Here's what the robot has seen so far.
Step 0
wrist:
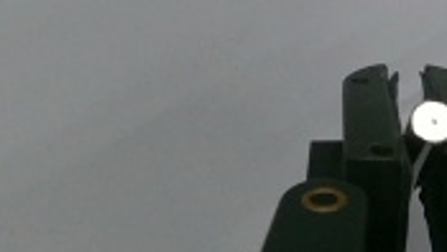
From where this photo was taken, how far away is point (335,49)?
Point (335,49) sits about 16 cm away.

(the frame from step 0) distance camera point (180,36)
Close to 17 cm.

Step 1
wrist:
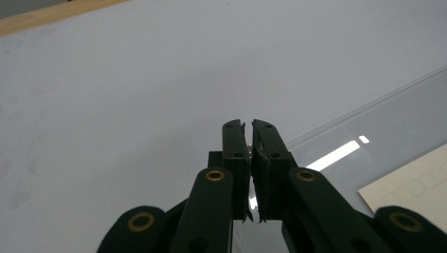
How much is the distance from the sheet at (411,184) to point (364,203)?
Best guess: 4 cm.

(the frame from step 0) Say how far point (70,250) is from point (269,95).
My estimate is 6 cm.

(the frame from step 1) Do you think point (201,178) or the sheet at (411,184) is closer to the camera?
That would be point (201,178).

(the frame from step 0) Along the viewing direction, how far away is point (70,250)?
The depth is 15 cm.

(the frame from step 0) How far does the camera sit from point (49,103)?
17 cm or so.

